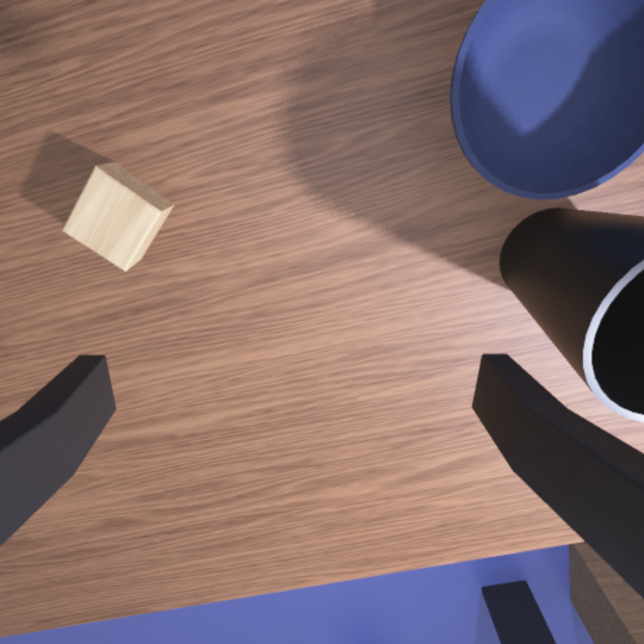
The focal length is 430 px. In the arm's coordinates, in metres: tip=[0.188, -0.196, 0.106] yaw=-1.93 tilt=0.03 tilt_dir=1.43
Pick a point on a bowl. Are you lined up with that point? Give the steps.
Bowl: pixel (567, 88)
Going straight down, the gripper lands at: (303, 248)
Error right in the image ~ 0.130 m
Error up in the image ~ 0.082 m
Image right, in the arm's axes = (cos(yaw), sin(yaw)) = (cos(-1.93), sin(-1.93)) = (-0.352, -0.936)
Image up, in the arm's axes = (-sin(yaw), cos(yaw)) = (0.936, -0.352)
Move = error right * image right + error up * image up = 0.130 * (-0.352, -0.936) + 0.082 * (0.936, -0.352) = (0.031, -0.151) m
Goal = tip + move = (0.188, -0.196) + (0.031, -0.151) = (0.219, -0.347) m
Distance to move = sqrt(0.031**2 + (-0.151)**2) = 0.154 m
Lined up (within 0.02 m)? 0.154 >= 0.02, so no
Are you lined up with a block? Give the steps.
Block: pixel (117, 215)
Going straight down, the gripper lands at: (303, 248)
Error right in the image ~ -0.094 m
Error up in the image ~ 0.023 m
Image right, in the arm's axes = (cos(yaw), sin(yaw)) = (cos(-1.93), sin(-1.93)) = (-0.352, -0.936)
Image up, in the arm's axes = (-sin(yaw), cos(yaw)) = (0.936, -0.352)
Move = error right * image right + error up * image up = -0.094 * (-0.352, -0.936) + 0.023 * (0.936, -0.352) = (0.055, 0.080) m
Goal = tip + move = (0.188, -0.196) + (0.055, 0.080) = (0.243, -0.116) m
Distance to move = sqrt(0.055**2 + 0.080**2) = 0.097 m
Lined up (within 0.02 m)? 0.097 >= 0.02, so no
